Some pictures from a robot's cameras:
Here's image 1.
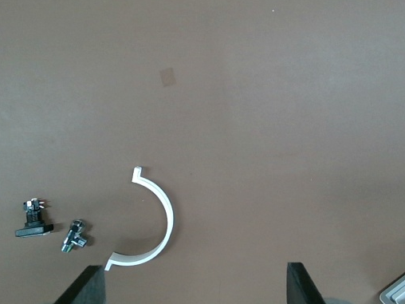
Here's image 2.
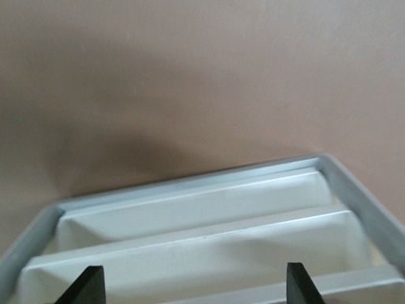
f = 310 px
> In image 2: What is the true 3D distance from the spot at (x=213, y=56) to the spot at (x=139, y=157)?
It's about 4.6 inches.
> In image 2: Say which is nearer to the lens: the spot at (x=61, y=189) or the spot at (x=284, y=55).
Looks like the spot at (x=284, y=55).
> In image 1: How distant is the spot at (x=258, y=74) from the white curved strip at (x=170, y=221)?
That's roughly 11.9 inches.
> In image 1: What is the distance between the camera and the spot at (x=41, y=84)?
I'd say 21.9 inches.
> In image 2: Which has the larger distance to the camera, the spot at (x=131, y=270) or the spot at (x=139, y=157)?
The spot at (x=139, y=157) is further.
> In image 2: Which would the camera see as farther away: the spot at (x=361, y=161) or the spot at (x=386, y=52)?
Looks like the spot at (x=361, y=161).
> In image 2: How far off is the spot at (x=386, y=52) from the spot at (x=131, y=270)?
Best guess: 11.0 inches.
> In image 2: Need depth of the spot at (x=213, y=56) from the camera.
Maybe 10.4 inches.
